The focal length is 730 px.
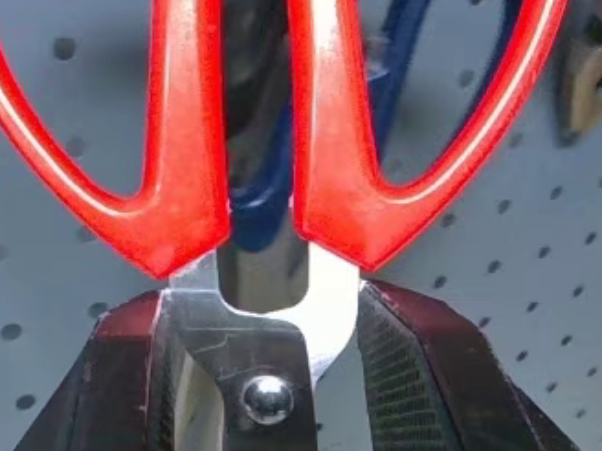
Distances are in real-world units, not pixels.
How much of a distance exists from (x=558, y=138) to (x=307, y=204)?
0.659 ft

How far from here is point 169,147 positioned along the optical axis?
9.2 centimetres

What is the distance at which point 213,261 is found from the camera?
3.93 inches

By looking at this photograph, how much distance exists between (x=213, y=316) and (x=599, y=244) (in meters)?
0.252

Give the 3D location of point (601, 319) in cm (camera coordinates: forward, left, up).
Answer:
(34.0, -13.2, -4.3)

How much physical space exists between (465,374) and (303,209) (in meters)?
0.029

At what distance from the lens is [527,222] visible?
0.283 meters

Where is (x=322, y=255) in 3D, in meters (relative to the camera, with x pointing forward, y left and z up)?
(0.098, -0.003, -0.004)

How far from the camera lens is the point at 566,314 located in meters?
0.324

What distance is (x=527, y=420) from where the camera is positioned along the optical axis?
7.4cm

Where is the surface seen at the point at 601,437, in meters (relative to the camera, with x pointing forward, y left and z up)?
(0.392, -0.154, -0.110)

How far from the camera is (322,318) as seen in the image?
0.098 meters

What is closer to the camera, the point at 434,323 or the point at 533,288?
the point at 434,323

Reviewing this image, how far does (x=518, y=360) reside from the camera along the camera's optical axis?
323mm

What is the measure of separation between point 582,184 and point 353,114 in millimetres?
221

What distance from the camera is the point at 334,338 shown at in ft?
0.327

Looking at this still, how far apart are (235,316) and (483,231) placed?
0.191 meters

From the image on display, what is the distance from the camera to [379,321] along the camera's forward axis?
0.315 feet

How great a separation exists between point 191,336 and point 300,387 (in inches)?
0.62
